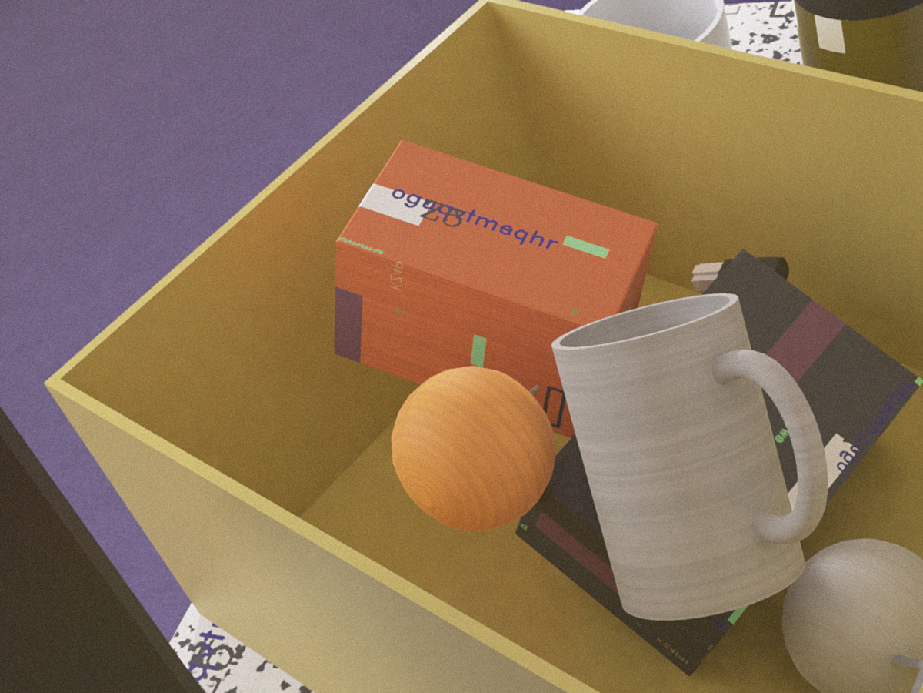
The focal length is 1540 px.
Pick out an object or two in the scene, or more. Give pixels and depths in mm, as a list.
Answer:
- box (479, 272): 642 mm

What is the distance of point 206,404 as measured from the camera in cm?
72.5

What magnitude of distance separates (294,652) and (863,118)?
341 mm

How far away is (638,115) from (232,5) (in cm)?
234.2

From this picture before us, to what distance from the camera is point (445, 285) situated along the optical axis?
642 millimetres

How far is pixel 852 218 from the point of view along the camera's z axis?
70.4cm

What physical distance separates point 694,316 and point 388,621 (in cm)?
16.6

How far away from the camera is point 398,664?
1.920 feet

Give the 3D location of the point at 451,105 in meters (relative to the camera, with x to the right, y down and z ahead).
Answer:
(-0.005, -0.122, 0.783)

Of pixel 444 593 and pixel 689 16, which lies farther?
pixel 689 16

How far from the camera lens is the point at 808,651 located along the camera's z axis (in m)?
0.60

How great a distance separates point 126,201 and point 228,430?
1.93 m

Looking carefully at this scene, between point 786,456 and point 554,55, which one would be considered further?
point 554,55

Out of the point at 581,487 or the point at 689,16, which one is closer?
the point at 581,487

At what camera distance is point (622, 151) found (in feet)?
2.59

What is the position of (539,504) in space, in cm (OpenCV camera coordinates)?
(3.3, 6.6, 64.4)

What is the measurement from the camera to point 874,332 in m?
0.75

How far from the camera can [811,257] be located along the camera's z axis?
0.74 m
